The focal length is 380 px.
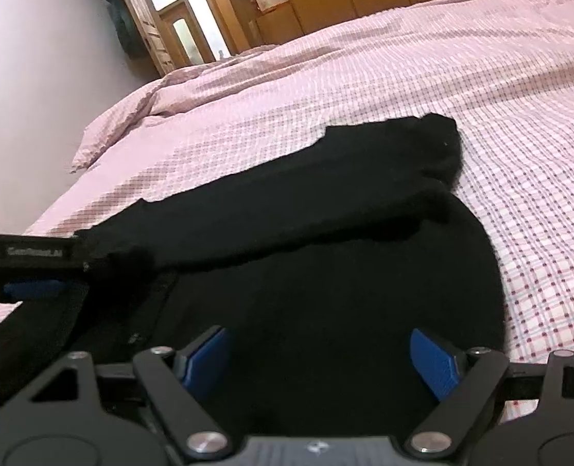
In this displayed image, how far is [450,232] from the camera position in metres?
0.200

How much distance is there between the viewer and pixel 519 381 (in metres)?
0.077

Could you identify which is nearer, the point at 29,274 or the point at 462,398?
the point at 462,398

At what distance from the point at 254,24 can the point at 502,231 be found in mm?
3316

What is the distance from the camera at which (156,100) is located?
1170 mm

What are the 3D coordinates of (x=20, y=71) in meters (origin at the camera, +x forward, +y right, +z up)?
(1.862, -1.737, 1.039)

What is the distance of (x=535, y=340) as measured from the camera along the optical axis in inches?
5.19

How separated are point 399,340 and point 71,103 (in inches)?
112.35

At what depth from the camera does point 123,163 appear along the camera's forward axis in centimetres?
83.1

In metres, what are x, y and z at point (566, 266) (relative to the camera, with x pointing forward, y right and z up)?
(0.149, 0.134, -0.015)

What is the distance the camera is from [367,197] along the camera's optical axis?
0.256 m

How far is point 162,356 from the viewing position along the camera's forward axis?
9.5 centimetres

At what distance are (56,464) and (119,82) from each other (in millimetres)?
3384

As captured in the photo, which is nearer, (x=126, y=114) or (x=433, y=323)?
(x=433, y=323)

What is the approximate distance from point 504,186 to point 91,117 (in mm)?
2900

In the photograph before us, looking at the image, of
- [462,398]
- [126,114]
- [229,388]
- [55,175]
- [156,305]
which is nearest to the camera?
[462,398]

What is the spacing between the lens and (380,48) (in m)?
0.770

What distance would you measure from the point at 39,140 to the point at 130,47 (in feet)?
4.291

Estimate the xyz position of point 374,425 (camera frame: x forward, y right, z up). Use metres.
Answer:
(0.127, 0.031, -0.072)

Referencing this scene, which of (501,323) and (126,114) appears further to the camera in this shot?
(126,114)

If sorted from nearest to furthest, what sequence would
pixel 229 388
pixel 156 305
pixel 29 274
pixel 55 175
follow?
pixel 229 388, pixel 29 274, pixel 156 305, pixel 55 175

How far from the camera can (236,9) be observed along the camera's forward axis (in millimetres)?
2952

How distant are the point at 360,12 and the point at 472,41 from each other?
2.369 meters
